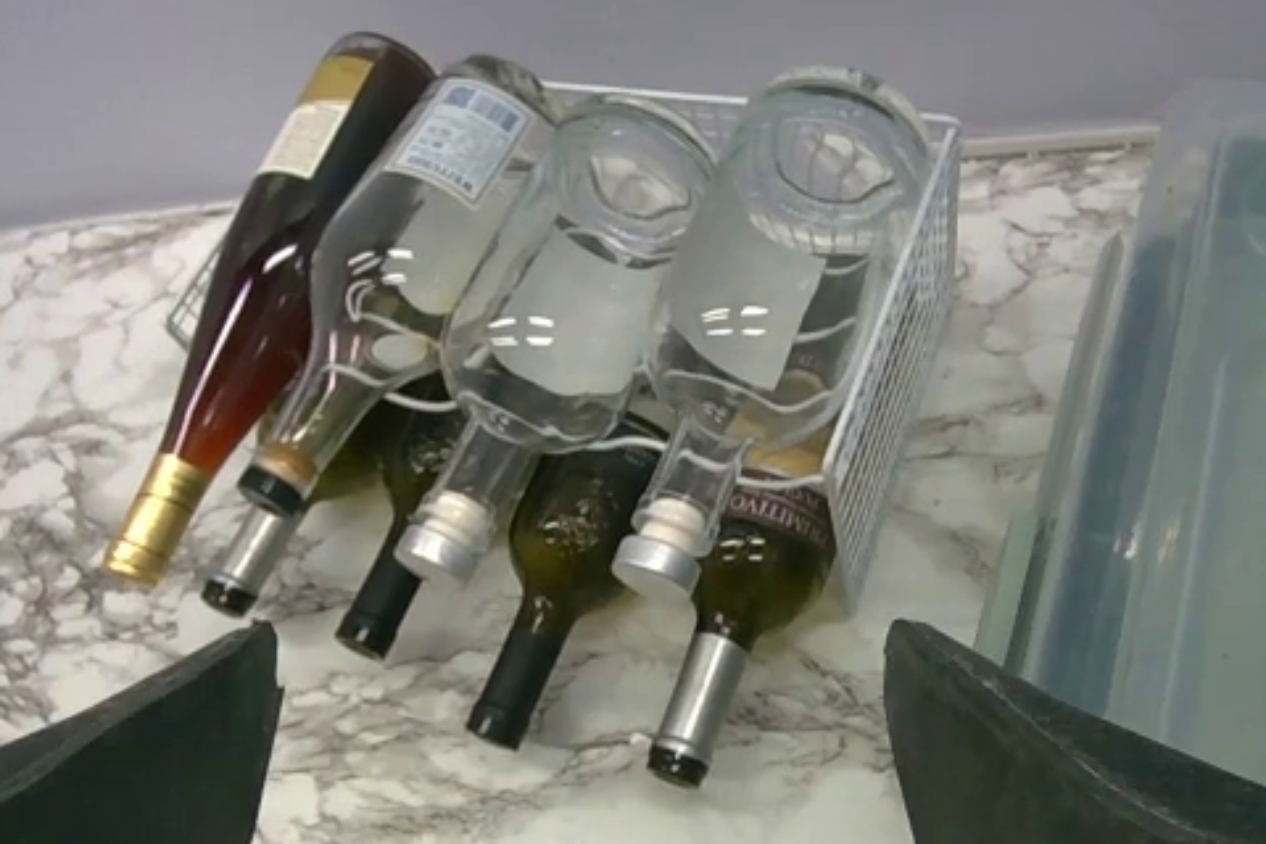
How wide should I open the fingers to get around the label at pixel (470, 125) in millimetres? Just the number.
47
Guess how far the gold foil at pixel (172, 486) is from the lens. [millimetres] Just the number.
503
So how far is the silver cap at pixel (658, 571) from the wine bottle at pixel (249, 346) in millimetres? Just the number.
262
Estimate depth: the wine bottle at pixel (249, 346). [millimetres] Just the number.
520
